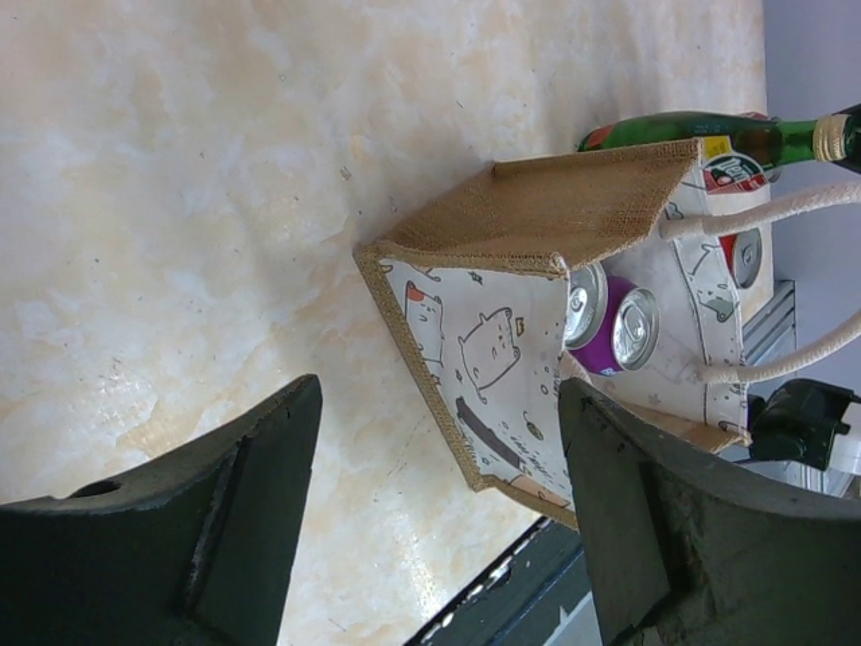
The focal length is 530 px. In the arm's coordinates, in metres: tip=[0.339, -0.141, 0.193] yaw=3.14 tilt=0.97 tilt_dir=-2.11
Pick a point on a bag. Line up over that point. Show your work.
Bag: pixel (467, 279)
Going straight down, the gripper lands at: (254, 337)
Gap right in the image ~ 0.083 m
Gap up in the image ~ 0.031 m
Image right, in the arm's axes = (cos(yaw), sin(yaw)) = (cos(3.14), sin(3.14)) = (-1.000, 0.002)
Image up, in the arm's axes = (-sin(yaw), cos(yaw)) = (-0.002, -1.000)
Move = gap right * image right + gap up * image up = 0.083 * (-1.000, 0.002) + 0.031 * (-0.002, -1.000) = (-0.083, -0.031) m
New position = tip + move = (0.339, -0.141) + (-0.083, -0.031) = (0.256, -0.172) m
Length of the move = sqrt((-0.083)**2 + (-0.031)**2) = 0.089 m
Lined up to begin with (within 0.02 m)? 0.089 >= 0.02, so no
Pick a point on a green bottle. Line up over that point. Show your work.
Green bottle: pixel (745, 147)
Going straight down, the gripper lands at: (254, 337)
Gap right in the image ~ 0.297 m
Gap up in the image ~ 0.120 m
Image right, in the arm's axes = (cos(yaw), sin(yaw)) = (cos(3.14), sin(3.14)) = (-1.000, 0.002)
Image up, in the arm's axes = (-sin(yaw), cos(yaw)) = (-0.002, -1.000)
Move = gap right * image right + gap up * image up = 0.297 * (-1.000, 0.002) + 0.120 * (-0.002, -1.000) = (-0.297, -0.119) m
New position = tip + move = (0.339, -0.141) + (-0.297, -0.119) = (0.042, -0.260) m
Length of the move = sqrt((-0.297)**2 + (-0.119)**2) = 0.320 m
Lined up to begin with (within 0.02 m)? 0.320 >= 0.02, so no
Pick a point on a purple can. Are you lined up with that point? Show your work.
Purple can: pixel (623, 343)
Going straight down, the gripper lands at: (254, 337)
Gap right in the image ~ 0.192 m
Gap up in the image ~ -0.009 m
Image right, in the arm's axes = (cos(yaw), sin(yaw)) = (cos(3.14), sin(3.14)) = (-1.000, 0.002)
Image up, in the arm's axes = (-sin(yaw), cos(yaw)) = (-0.002, -1.000)
Move = gap right * image right + gap up * image up = 0.192 * (-1.000, 0.002) + (-0.009) * (-0.002, -1.000) = (-0.192, 0.009) m
New position = tip + move = (0.339, -0.141) + (-0.192, 0.009) = (0.147, -0.132) m
Length of the move = sqrt((-0.192)**2 + 0.009**2) = 0.192 m
Lined up (within 0.02 m)? 0.192 >= 0.02, so no
